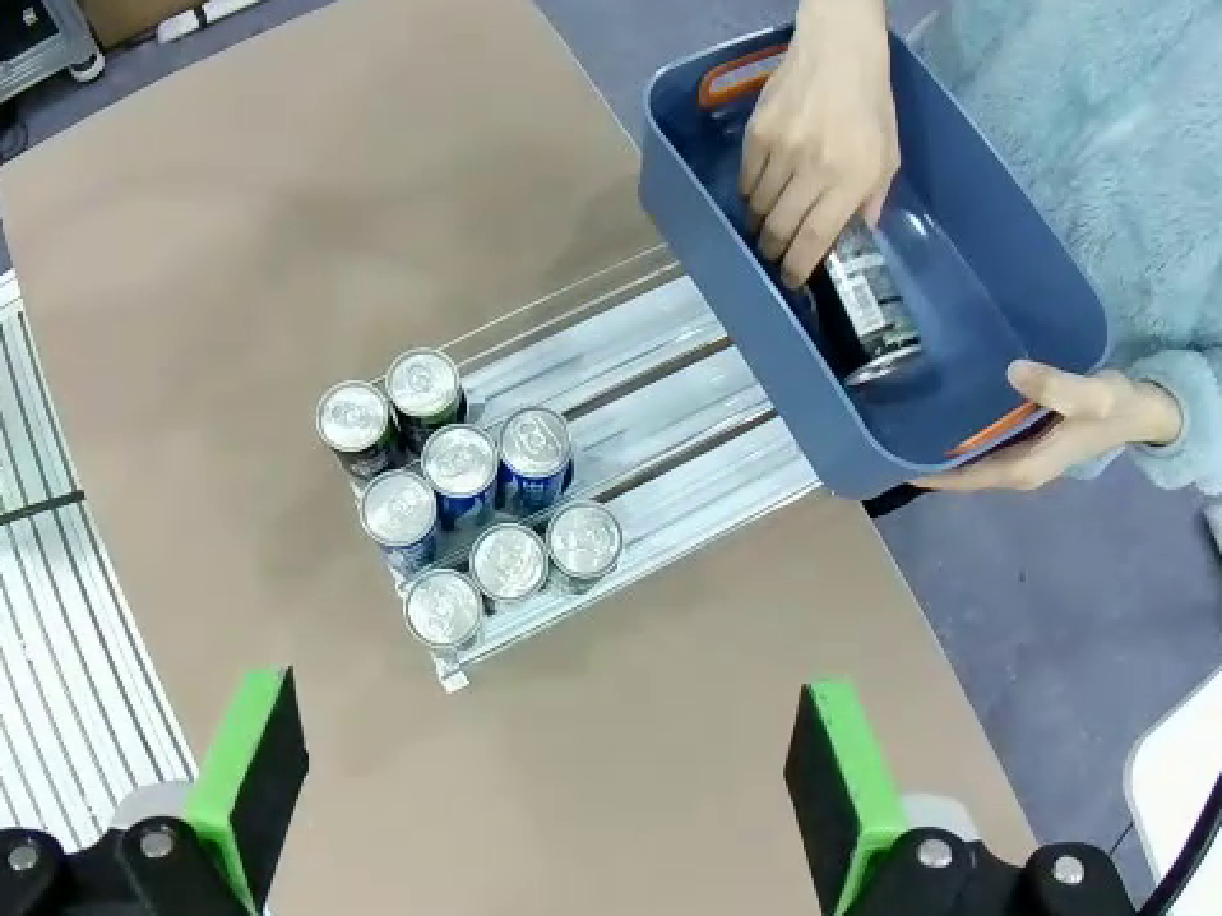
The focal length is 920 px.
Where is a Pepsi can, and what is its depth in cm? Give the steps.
Pixel: (457, 463)
Opposite edges: (424, 477), (496, 477)
Span in pixels = 496 - 424 = 72 px
Real span ≈ 4.7 cm
Distance = focal length * real span / span in pixels = 920 * 4.7 / 72 = 60.1 cm
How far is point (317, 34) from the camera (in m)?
0.878
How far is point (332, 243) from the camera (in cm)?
81.3
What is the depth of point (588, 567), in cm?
60.0
